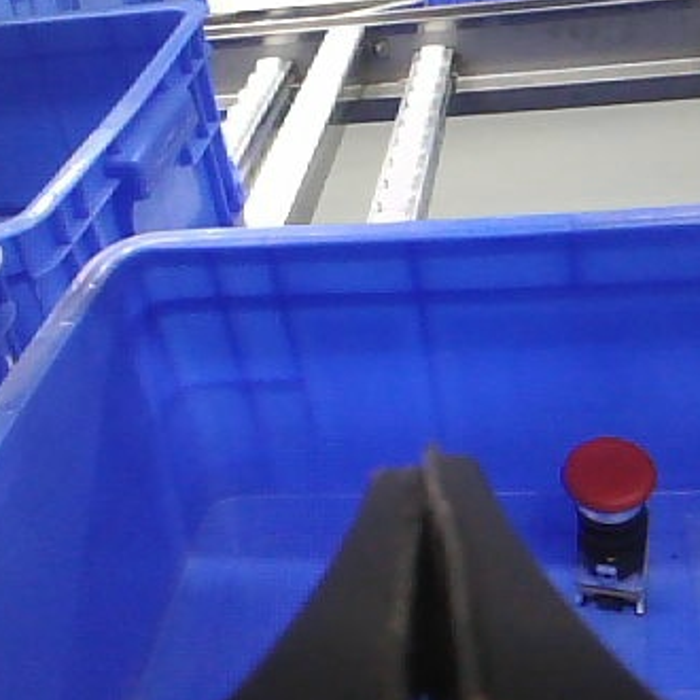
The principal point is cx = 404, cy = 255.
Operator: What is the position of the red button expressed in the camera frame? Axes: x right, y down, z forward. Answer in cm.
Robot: 8.5, 9.0, 43.7
